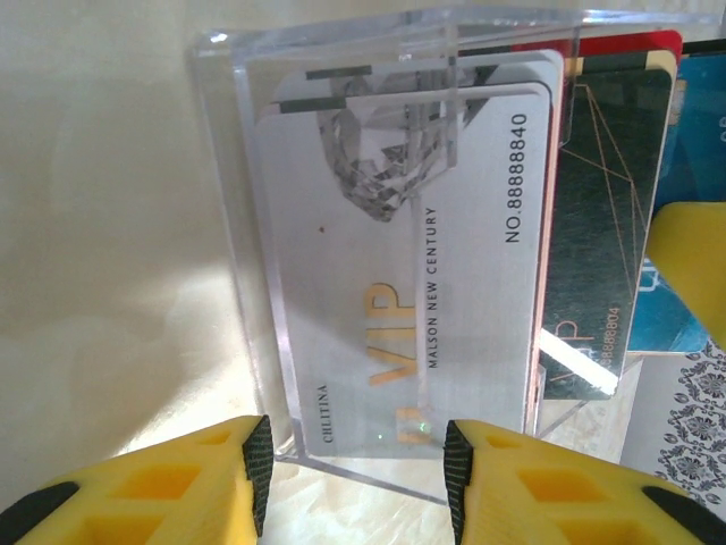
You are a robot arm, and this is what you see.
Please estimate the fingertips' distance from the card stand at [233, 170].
0.063 m
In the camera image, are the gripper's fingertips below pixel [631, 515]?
no
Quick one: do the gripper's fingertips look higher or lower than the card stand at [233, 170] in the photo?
lower
